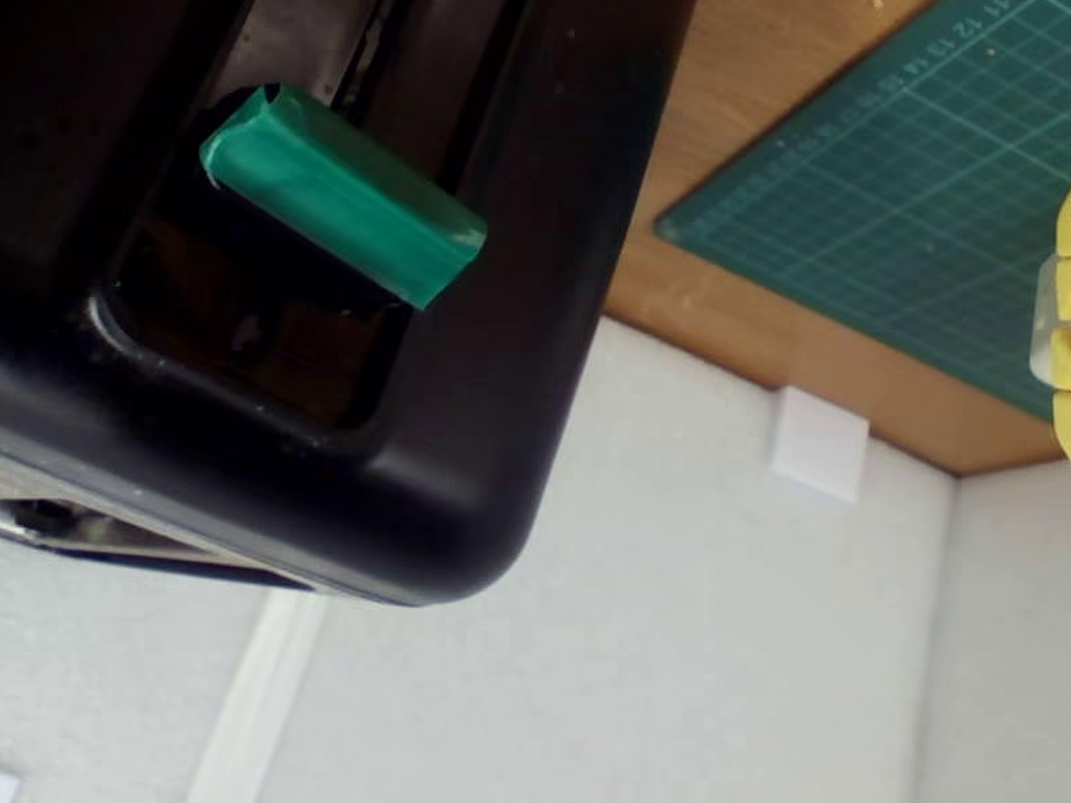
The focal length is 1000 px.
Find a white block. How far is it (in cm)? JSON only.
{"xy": [821, 431], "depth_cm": 78.2}
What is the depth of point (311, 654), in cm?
62.0
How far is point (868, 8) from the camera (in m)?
0.434
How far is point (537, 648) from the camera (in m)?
0.670
